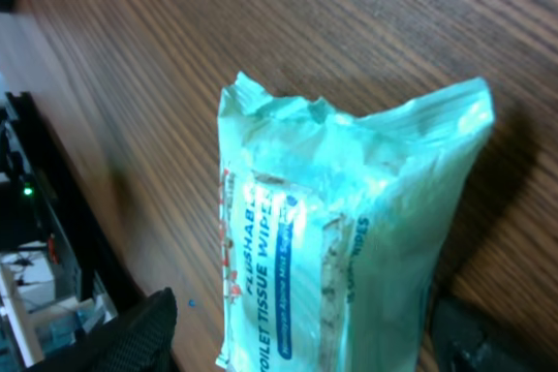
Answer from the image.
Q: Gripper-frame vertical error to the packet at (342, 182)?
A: Up: 4.2 cm.
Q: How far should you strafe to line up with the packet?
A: Right: 0.8 cm.
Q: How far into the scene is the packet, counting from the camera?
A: 7.1 cm.
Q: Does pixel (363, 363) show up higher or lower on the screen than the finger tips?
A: Lower.
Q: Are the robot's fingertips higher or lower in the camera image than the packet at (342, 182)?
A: Lower.
